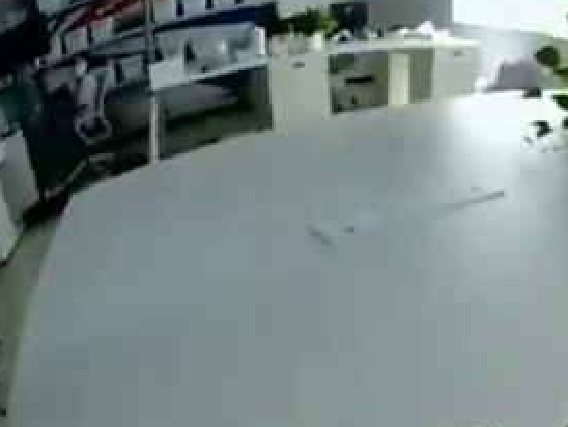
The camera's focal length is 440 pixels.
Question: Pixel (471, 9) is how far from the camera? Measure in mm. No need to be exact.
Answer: around 3541 mm

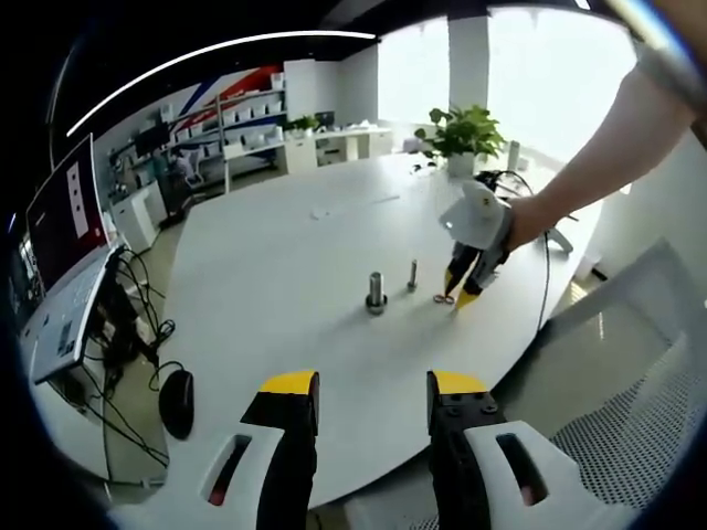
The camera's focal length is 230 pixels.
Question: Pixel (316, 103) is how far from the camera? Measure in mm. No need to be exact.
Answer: around 4336 mm

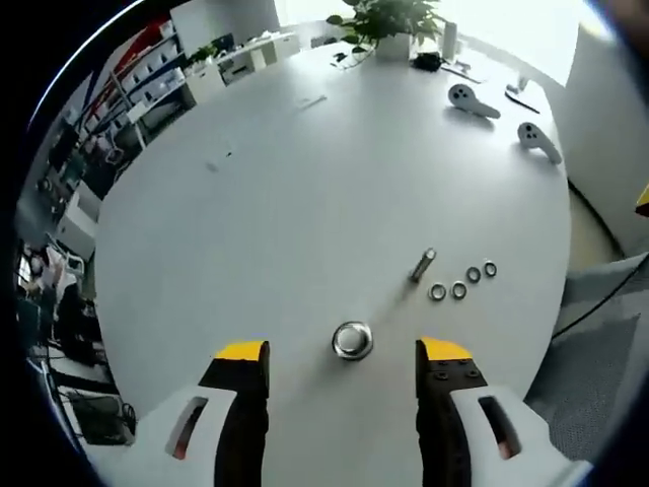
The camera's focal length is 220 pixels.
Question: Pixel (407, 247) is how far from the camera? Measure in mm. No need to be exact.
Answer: around 228 mm

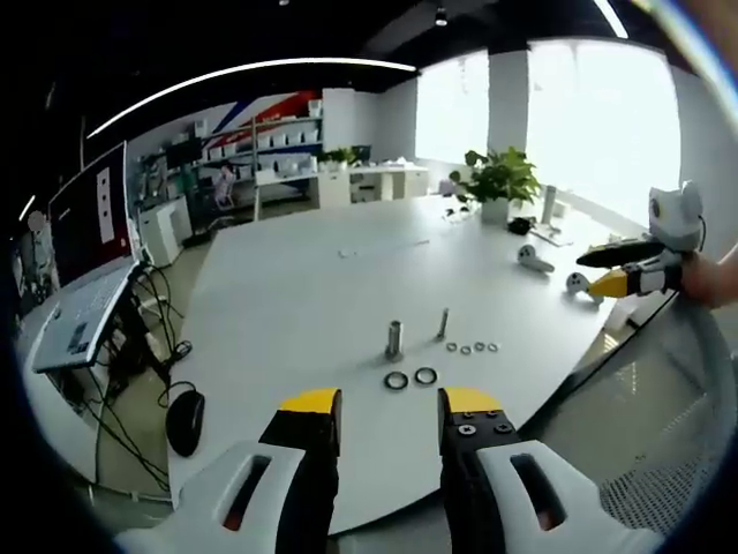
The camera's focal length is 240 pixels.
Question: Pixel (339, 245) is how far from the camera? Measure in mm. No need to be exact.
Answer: around 760 mm

